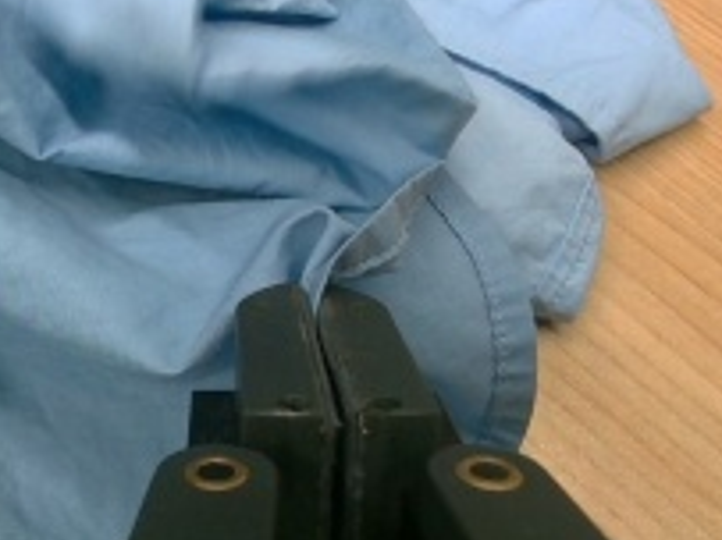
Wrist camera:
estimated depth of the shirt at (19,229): 14cm.
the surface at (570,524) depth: 7cm.
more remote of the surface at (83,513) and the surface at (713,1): The surface at (713,1).
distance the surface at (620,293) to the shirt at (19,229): 13cm.
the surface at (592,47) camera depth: 20cm.
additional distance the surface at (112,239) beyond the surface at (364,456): 7cm.
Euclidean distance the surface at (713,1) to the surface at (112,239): 18cm.
